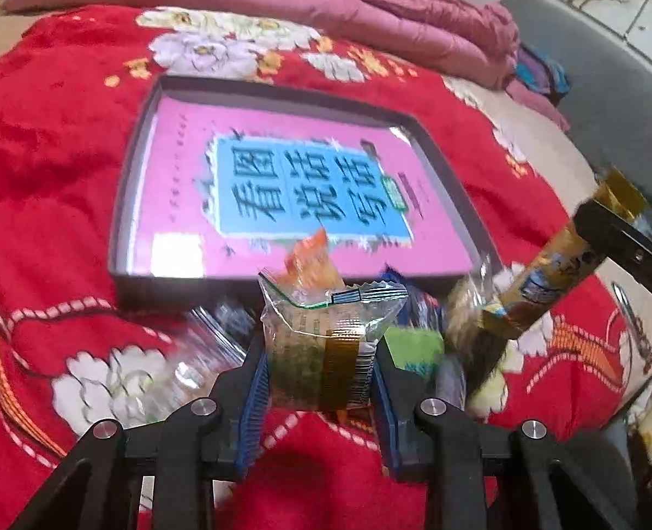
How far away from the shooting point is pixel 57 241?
0.170 metres

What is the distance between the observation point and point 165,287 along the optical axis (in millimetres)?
167

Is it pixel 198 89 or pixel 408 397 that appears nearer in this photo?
pixel 408 397

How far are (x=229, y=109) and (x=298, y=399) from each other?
0.295 meters

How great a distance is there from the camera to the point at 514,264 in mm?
319

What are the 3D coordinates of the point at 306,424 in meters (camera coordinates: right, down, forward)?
(-0.011, 0.090, 0.175)

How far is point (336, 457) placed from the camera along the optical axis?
0.169 m

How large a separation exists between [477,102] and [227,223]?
0.607m

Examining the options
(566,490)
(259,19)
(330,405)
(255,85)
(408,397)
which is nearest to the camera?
(566,490)

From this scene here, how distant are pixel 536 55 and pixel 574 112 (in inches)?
13.06

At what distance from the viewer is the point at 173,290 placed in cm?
17.1

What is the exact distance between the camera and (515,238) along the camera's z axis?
384 mm

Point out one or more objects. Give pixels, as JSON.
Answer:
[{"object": "clear snack bag", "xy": [323, 346]}]

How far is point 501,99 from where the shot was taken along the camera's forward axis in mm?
927

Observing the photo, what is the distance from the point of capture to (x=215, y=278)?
0.172m

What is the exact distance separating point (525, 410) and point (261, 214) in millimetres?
267

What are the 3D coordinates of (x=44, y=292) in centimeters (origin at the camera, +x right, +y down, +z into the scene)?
(-16.1, 1.7, 14.2)

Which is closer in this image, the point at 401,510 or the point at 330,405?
the point at 330,405
